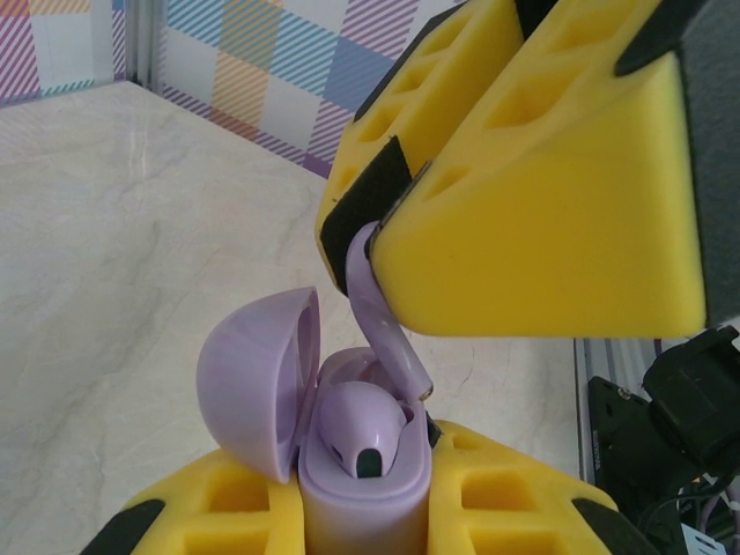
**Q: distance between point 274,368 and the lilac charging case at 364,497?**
0.021 meters.

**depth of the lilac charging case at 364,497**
0.061 meters.

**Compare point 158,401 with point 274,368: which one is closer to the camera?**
Point 274,368.

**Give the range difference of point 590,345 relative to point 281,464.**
0.481 meters.

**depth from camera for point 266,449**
0.061 meters.

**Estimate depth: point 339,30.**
0.605 meters.

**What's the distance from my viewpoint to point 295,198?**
0.573 meters.

